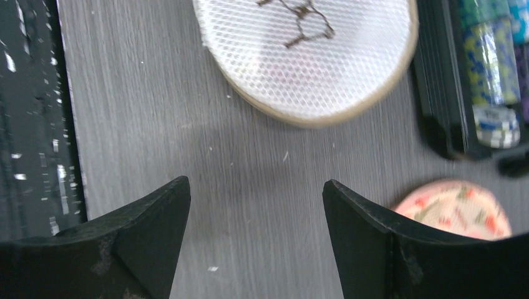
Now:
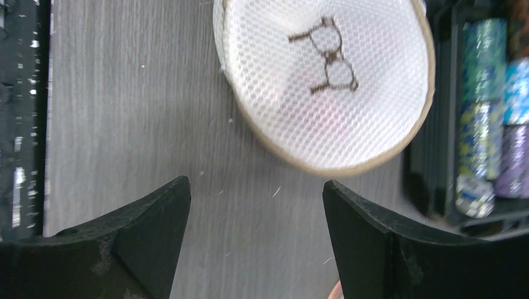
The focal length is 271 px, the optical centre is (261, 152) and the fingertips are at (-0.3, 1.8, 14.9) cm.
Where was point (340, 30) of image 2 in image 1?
out of view
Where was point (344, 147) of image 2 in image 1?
[330, 93]
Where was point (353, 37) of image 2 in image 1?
out of view
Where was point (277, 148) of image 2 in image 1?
[265, 106]
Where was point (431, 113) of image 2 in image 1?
[430, 48]
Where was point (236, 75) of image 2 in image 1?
[215, 47]
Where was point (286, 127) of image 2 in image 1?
[269, 84]
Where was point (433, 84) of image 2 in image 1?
[415, 14]
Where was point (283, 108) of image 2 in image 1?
[262, 67]
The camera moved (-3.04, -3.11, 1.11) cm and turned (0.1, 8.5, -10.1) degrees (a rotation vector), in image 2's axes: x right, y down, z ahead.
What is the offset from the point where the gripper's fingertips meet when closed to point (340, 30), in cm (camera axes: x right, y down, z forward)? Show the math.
In image 1: out of view, so can't triangulate
Estimated depth: about 18.7 cm
Right of the camera = (x - centre x) * depth / focal length = (340 - 261) * 18.7 / 271 = 5.5 cm
Down from the camera = (y - centre y) * depth / focal length = (30 - 152) * 18.7 / 271 = -8.4 cm
From the fingertips = (right, down, depth) - fingertips = (5.5, -8.4, 18.7) - (-0.3, 1.8, 14.9) = (5.8, -10.2, 3.8) cm
Between the fingers? no
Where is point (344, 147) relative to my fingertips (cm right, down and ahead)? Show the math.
In image 1: (330, 93)
Lens distortion: small
Without the rotation = (330, 93) rotated by (-0.1, -8.5, 10.1) degrees = (298, 104)
Shift in x = 298 - 344 = -46 px
Pixels from centre = 298 - 261 = 37 px
Depth = (focal length * move right - pixels from centre * move ahead) / shift = (271 * (-3.04) - 37 * 1.11) / (-46) = (-823.84 - 41.07) / (-46) = -864.91 / (-46) = 18.8 cm
Right of the camera = (x - centre x) * depth / focal length = (344 - 261) * 18.8 / 271 = 5.8 cm
Down from the camera = (y - centre y) * depth / focal length = (147 - 152) * 18.8 / 271 = -0.3 cm
From the fingertips = (right, down, depth) - fingertips = (5.8, -0.3, 18.8) - (-0.3, 1.8, 14.9) = (6.1, -2.1, 3.9) cm
Between the fingers? no
